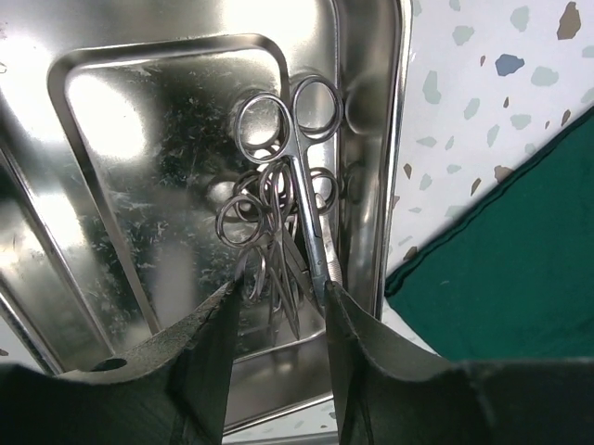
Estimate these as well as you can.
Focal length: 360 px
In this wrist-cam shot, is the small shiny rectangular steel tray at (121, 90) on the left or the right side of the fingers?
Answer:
Left.
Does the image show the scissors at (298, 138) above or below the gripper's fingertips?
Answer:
Above.
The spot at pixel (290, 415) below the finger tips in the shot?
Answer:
Yep.
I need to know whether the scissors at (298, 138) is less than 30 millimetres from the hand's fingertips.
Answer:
Nope.
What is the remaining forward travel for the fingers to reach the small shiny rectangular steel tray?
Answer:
56 millimetres.
